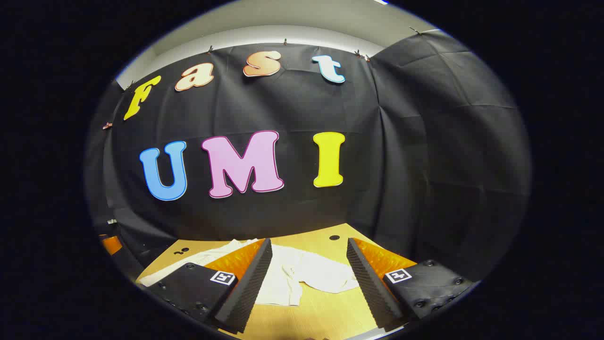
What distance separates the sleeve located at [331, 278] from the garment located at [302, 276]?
101 mm
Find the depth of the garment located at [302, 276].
414 mm
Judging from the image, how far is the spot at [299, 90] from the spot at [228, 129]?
425 mm
